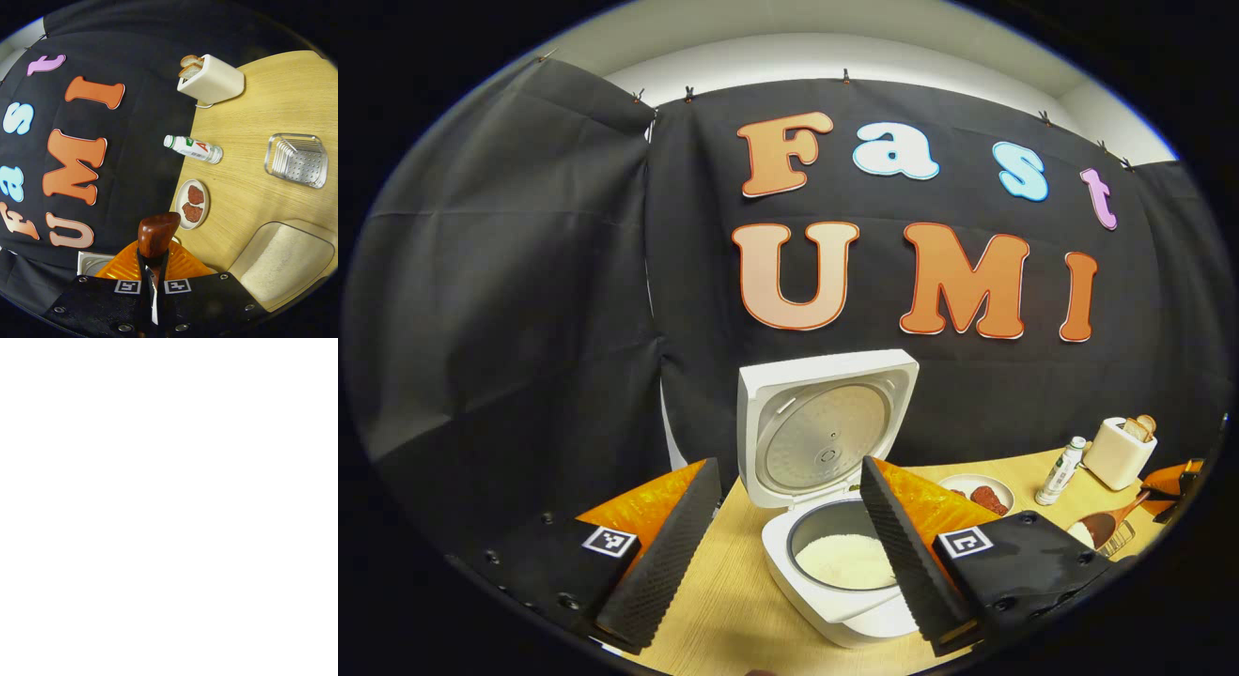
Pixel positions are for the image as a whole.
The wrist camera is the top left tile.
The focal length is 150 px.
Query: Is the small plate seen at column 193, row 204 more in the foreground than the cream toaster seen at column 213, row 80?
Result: no
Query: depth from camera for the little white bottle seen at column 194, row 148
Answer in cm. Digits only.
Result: 43.8
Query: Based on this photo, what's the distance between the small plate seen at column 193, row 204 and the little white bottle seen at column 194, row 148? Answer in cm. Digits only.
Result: 26.4
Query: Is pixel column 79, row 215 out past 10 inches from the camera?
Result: yes
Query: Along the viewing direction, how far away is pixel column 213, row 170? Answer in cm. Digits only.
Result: 52.8
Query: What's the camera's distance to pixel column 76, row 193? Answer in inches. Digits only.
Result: 25.3
